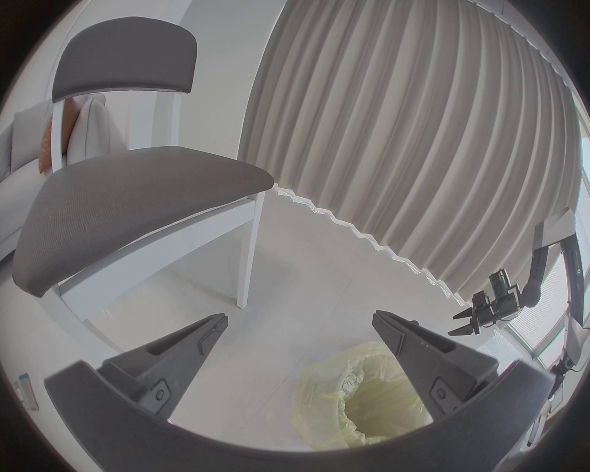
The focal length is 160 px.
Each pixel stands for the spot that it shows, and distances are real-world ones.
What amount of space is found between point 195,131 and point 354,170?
5.013 ft

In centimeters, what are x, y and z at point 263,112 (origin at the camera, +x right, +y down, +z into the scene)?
(-37.1, -136.9, 146.9)

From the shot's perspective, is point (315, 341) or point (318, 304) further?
point (318, 304)

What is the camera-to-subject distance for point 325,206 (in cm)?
145.4

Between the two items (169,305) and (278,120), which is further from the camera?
(278,120)

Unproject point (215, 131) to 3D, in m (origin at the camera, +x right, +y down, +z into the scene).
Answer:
(-0.858, -1.094, 1.381)

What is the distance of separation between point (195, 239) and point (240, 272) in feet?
0.862

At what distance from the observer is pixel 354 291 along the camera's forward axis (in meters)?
0.746

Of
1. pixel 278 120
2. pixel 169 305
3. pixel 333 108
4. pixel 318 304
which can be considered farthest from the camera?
pixel 278 120

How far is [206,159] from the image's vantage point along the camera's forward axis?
286mm

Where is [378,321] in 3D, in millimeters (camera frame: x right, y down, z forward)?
(52, 55, 88)

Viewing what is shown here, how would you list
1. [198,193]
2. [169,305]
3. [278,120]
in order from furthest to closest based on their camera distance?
1. [278,120]
2. [169,305]
3. [198,193]

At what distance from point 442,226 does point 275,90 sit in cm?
194.1

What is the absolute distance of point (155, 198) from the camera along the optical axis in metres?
0.129

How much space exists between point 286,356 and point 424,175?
1313 millimetres

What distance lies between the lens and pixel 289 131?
1398mm

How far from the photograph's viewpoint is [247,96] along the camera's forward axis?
4.567ft

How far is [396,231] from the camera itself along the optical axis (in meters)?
1.150

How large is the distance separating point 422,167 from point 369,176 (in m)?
0.410

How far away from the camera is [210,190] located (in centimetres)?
18.2

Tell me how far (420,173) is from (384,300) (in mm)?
880

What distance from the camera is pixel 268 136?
4.989 ft

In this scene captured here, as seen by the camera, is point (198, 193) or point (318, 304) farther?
point (318, 304)
